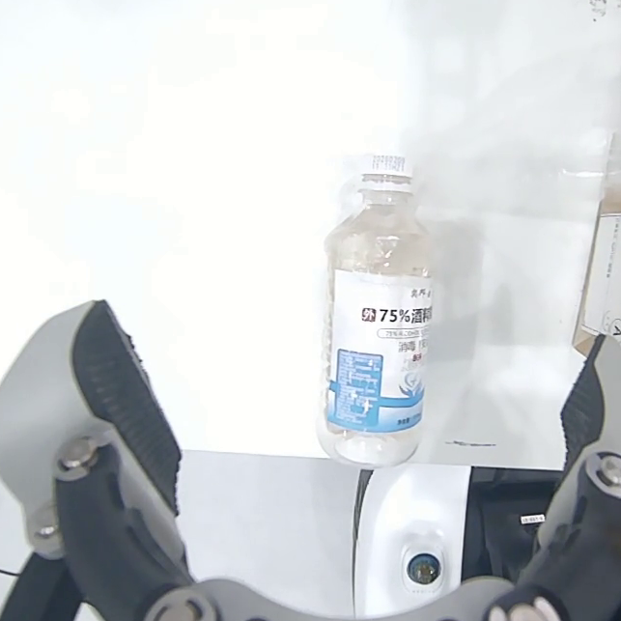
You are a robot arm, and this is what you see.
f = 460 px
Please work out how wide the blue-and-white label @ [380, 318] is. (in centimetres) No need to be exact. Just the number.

5

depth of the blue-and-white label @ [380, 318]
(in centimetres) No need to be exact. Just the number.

25

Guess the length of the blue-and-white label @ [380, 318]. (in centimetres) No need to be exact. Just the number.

9

